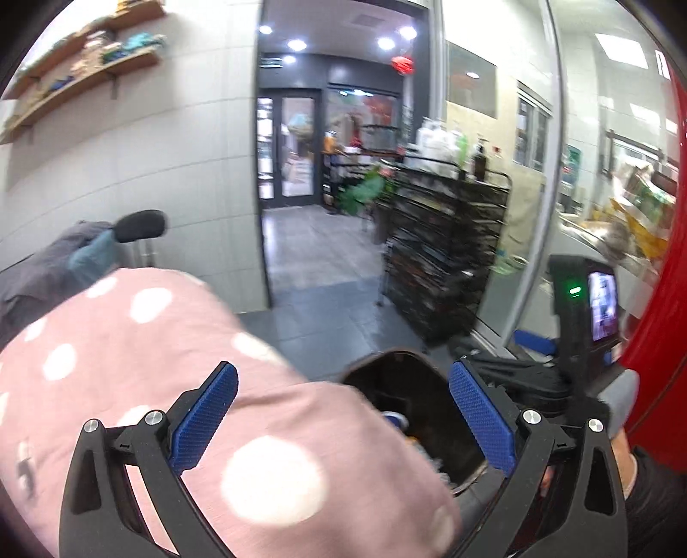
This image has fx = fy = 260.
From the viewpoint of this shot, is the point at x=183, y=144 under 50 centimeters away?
no
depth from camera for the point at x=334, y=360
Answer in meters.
From the viewpoint of this photo, the point at x=334, y=360 is 1.200 meters away.
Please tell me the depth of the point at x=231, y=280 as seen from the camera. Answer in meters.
From the lens, the point at x=231, y=280 is about 1.363 meters away.
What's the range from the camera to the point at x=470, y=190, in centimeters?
Looking through the camera, the point at x=470, y=190 is about 89.0 centimeters away.
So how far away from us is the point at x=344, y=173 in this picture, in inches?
The range from the camera to the point at x=344, y=173 is 160.3 inches.
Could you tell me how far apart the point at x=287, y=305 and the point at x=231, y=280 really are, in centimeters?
The 3D distance between the point at x=287, y=305 and the point at x=231, y=280 comes to 38.6 centimeters.
